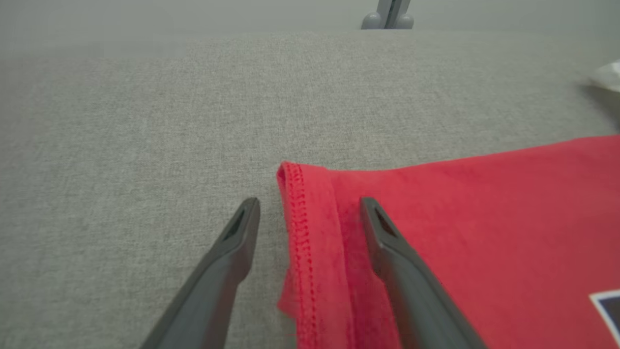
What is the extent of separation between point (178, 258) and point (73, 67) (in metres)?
0.198

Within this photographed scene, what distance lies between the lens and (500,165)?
0.136m

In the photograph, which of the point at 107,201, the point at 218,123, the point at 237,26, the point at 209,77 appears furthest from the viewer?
the point at 237,26

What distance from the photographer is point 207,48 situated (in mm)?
211

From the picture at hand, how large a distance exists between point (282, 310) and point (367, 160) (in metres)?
0.089

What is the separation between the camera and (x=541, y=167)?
0.443ft

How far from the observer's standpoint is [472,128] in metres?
0.160

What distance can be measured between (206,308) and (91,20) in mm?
641

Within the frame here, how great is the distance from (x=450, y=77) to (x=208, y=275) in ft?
0.713

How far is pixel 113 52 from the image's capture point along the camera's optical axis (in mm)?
208

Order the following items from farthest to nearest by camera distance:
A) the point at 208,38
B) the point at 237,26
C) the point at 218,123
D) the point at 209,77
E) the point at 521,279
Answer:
the point at 237,26 > the point at 208,38 > the point at 209,77 > the point at 218,123 > the point at 521,279

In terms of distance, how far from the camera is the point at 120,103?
0.548 ft

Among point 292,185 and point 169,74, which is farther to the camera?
point 169,74

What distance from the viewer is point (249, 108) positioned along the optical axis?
6.51 inches

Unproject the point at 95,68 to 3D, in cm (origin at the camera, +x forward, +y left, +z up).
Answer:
(19.4, 16.6, 8.3)

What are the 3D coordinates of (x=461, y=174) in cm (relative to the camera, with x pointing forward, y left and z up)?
(13.3, -8.2, 0.0)

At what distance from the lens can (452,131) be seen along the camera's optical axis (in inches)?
6.24

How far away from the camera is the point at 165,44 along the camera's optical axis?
0.216 m

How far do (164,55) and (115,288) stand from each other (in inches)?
7.07

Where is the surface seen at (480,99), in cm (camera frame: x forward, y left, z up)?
(17.9, -12.5, 5.5)

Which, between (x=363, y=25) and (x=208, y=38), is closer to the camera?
(x=208, y=38)

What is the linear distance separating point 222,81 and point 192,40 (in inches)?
2.89

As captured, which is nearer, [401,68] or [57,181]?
[57,181]
